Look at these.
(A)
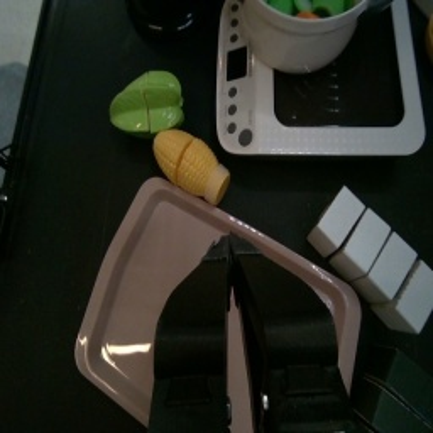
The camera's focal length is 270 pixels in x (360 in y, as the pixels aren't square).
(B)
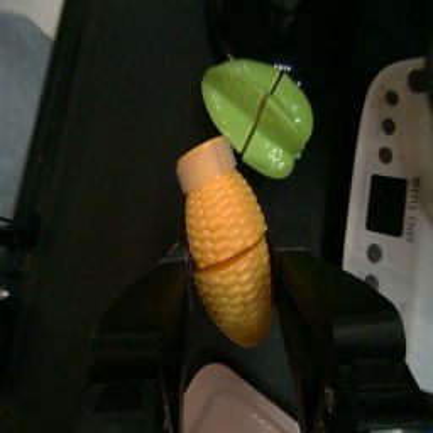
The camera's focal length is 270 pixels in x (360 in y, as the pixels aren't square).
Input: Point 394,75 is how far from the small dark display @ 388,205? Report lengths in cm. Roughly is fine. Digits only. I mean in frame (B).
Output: 6
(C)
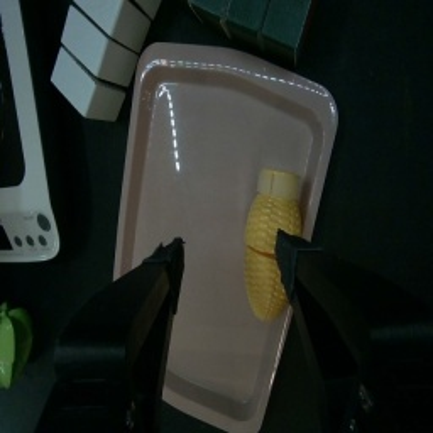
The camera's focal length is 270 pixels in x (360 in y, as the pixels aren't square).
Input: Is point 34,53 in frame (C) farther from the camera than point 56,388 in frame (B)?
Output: yes
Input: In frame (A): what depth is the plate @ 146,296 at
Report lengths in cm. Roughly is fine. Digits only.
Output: 24
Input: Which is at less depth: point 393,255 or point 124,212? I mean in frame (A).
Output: point 393,255
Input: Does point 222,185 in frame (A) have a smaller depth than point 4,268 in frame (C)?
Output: yes
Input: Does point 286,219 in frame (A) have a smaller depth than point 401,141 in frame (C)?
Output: no
